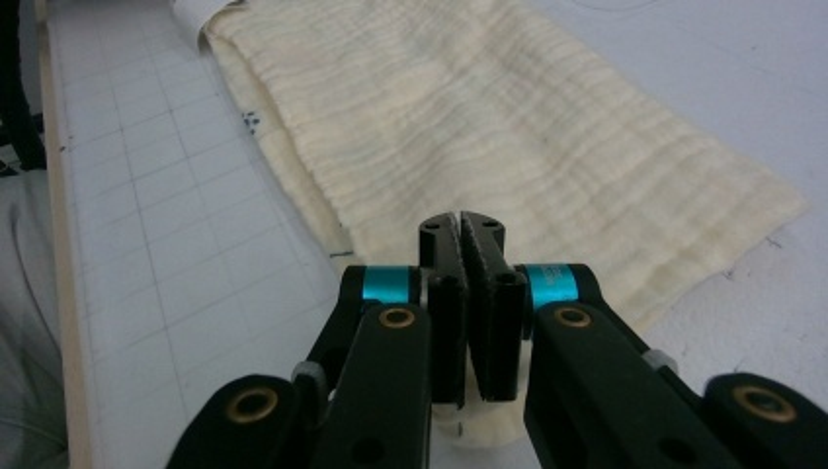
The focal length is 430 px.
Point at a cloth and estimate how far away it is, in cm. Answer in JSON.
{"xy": [508, 118], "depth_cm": 18.8}
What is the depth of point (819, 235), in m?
0.144
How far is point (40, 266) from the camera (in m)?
0.280
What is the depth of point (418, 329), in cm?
6.7
